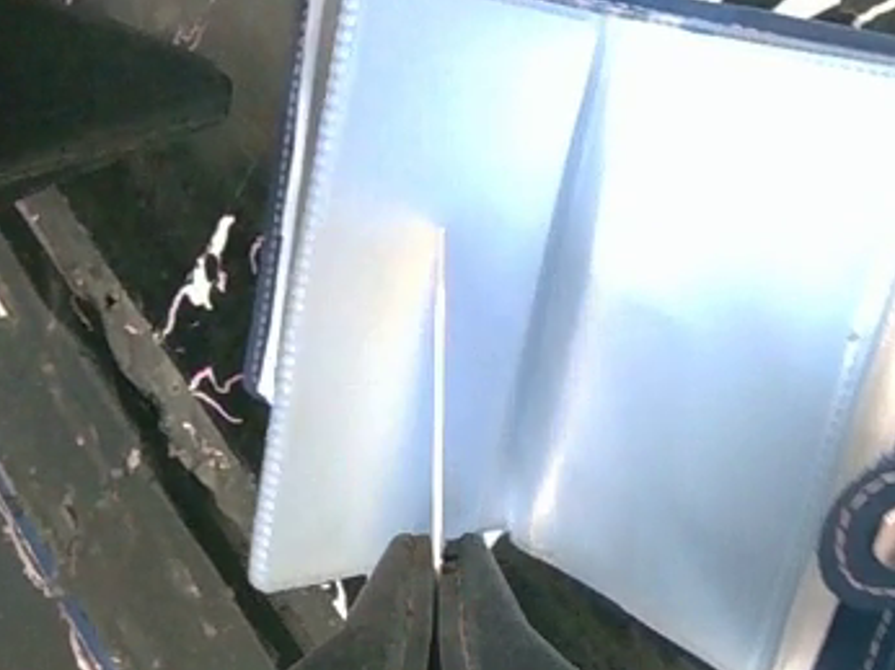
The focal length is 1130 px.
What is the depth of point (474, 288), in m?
0.191
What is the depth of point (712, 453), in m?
0.183
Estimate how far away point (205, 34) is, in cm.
26.1
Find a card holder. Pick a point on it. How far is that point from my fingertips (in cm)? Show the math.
Where the fingertips would meet: pixel (437, 554), depth ~ 14.9 cm
Card holder: pixel (735, 205), depth ~ 17.4 cm
Forward = object depth - fingertip depth = 17.4 - 14.9 = 2.5 cm
Right of the fingertips ~ 4.6 cm
Down from the fingertips ~ -5.1 cm
Straight-line distance = sqrt(forward**2 + right**2 + down**2) = sqrt(2.5**2 + 4.6**2 + (-5.1)**2) = 7.3 cm
